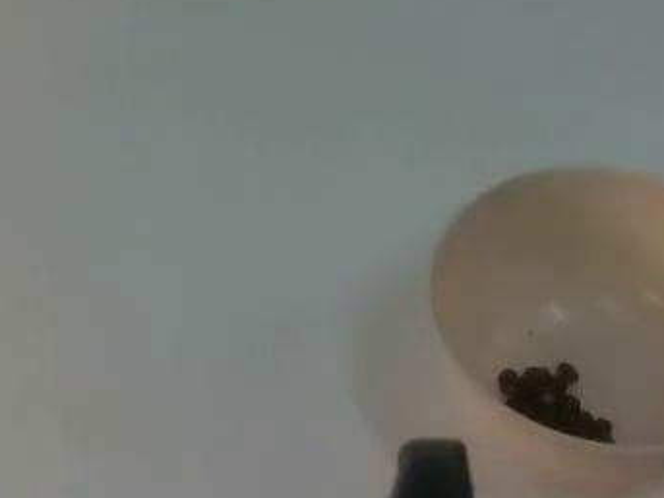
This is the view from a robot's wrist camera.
Distance from camera to the beans at (558, 404): does it exceed 200mm? Format: JSON

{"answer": true}

For the log: distance between the beans at (558, 404) and the bowl at (620, 270), in mm? Format: JSON

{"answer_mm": 69}

Which would the camera see as farther away: the spot at (82, 68) or the spot at (595, 190)? Format: JSON

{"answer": "spot at (82, 68)"}

Between the spot at (407, 289) and the spot at (239, 33), which is at greater depth? Format: JSON

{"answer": "spot at (239, 33)"}

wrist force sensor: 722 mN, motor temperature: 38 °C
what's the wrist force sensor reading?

the wrist force sensor reads 722 mN.

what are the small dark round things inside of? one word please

bowl

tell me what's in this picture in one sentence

a pale beige bowl with a clump of small dark round pieces in it sits on a plain light surface, with a dark blurry tip poking in at the bottom edge.

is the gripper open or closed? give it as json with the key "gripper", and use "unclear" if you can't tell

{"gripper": "unclear"}

